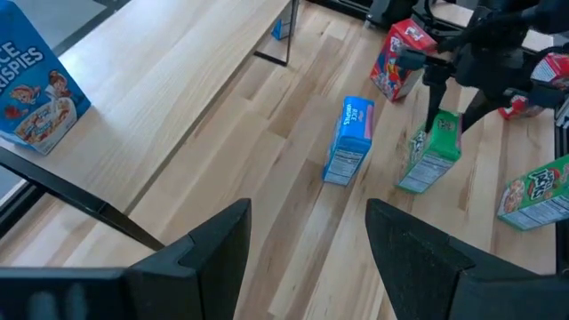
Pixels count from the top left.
depth to the green box seen at <534, 204> = 39.5 cm
required lateral move for the blue cereal box seen at <350, 146> = Right
fingertip plane to the blue cereal box seen at <350, 146> = 25.2 cm
